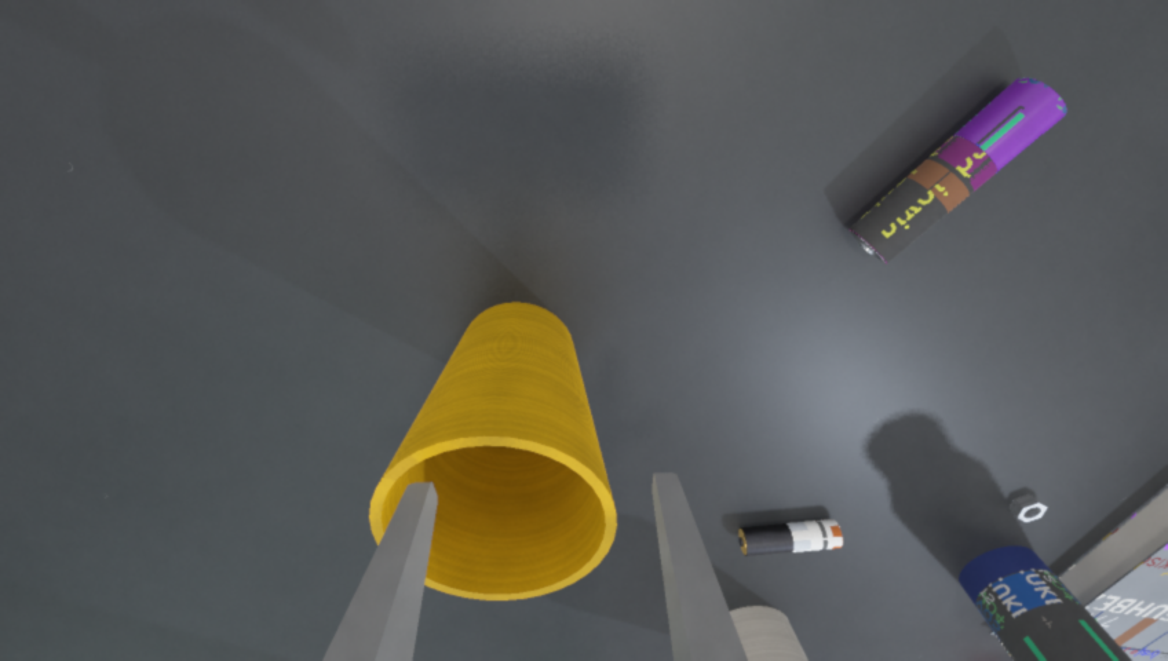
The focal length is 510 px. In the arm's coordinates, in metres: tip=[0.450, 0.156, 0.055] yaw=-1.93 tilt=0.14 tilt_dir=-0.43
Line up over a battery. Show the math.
Battery: pixel (959, 167)
Where the gripper would land: (548, 365)
Error right in the image ≈ 0.136 m
Error up in the image ≈ 0.054 m
Image right, in the arm's axes = (cos(yaw), sin(yaw)) = (cos(-1.93), sin(-1.93)) = (-0.352, -0.936)
Image up, in the arm's axes = (-sin(yaw), cos(yaw)) = (0.936, -0.352)
Move = error right × image right + error up × image up = 0.136 × (-0.352, -0.936) + 0.054 × (0.936, -0.352) = (0.003, -0.146) m
Target = tip + move = (0.450, 0.156) + (0.003, -0.146) = (0.453, 0.010) m
Distance to move = √(0.003² + (-0.146)²) = 0.146 m
Lined up before the move (within 0.02 m)? 0.146 ≥ 0.02, so no
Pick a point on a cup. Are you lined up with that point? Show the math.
Cup: pixel (506, 492)
Where the gripper would land: (548, 365)
Error right in the image ≈ -0.018 m
Error up in the image ≈ -0.044 m
Image right, in the arm's axes = (cos(yaw), sin(yaw)) = (cos(-1.93), sin(-1.93)) = (-0.352, -0.936)
Image up, in the arm's axes = (-sin(yaw), cos(yaw)) = (0.936, -0.352)
Move = error right × image right + error up × image up = -0.018 × (-0.352, -0.936) + (-0.044) × (0.936, -0.352) = (-0.035, 0.032) m
Target = tip + move = (0.450, 0.156) + (-0.035, 0.032) = (0.415, 0.188) m
Distance to move = √((-0.035)² + 0.032²) = 0.047 m
Lined up (within 0.02 m)? 0.047 ≥ 0.02, so no
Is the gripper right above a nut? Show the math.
Nut: pixel (1028, 507)
Where the gripper would land: (548, 365)
Error right in the image ≈ 0.242 m
Error up in the image ≈ -0.126 m
Image right, in the arm's axes = (cos(yaw), sin(yaw)) = (cos(-1.93), sin(-1.93)) = (-0.352, -0.936)
Image up, in the arm's axes = (-sin(yaw), cos(yaw)) = (0.936, -0.352)
Move = error right × image right + error up × image up = 0.242 × (-0.352, -0.936) + (-0.126) × (0.936, -0.352) = (-0.203, -0.182) m
Target = tip + move = (0.450, 0.156) + (-0.203, -0.182) = (0.247, -0.026) m
Distance to move = √((-0.203)² + (-0.182)²) = 0.273 m
Lined up (within 0.02 m)? 0.273 ≥ 0.02, so no
